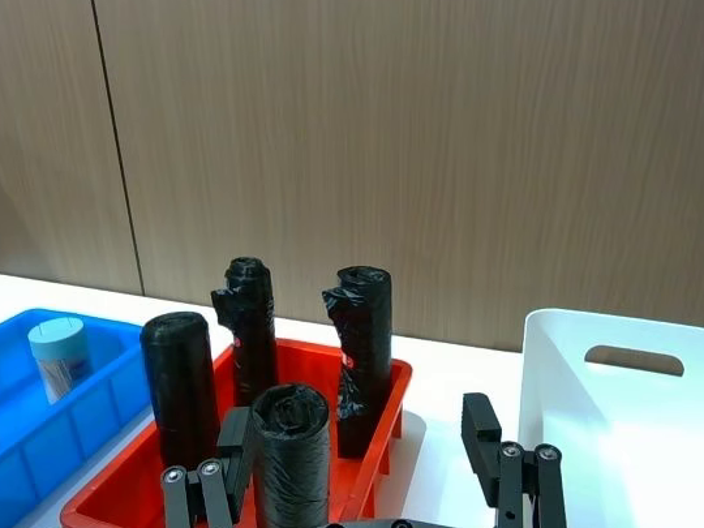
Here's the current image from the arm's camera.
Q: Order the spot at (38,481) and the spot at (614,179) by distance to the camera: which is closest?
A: the spot at (38,481)
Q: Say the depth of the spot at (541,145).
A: 20.5 inches
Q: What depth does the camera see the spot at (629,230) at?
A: 20.7 inches
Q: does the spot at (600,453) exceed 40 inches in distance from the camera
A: no
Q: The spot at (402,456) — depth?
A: 18.1 inches
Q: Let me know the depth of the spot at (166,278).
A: 28.8 inches
